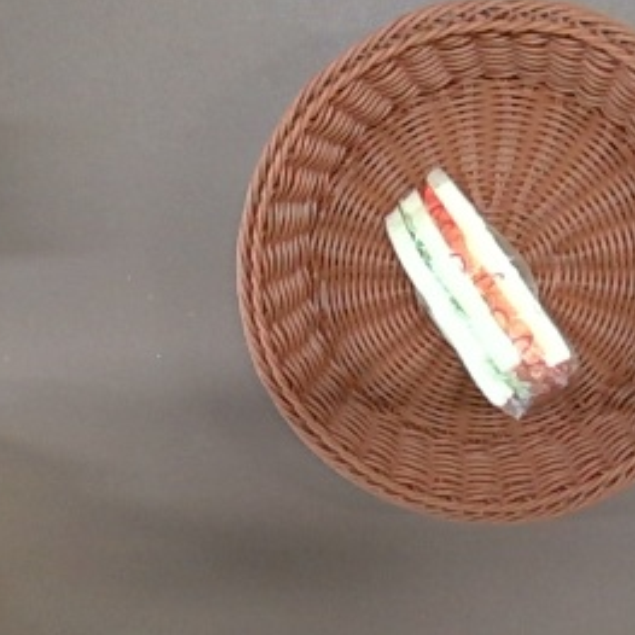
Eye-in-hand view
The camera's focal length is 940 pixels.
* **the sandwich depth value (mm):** 494
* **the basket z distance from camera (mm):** 592
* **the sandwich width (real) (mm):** 52
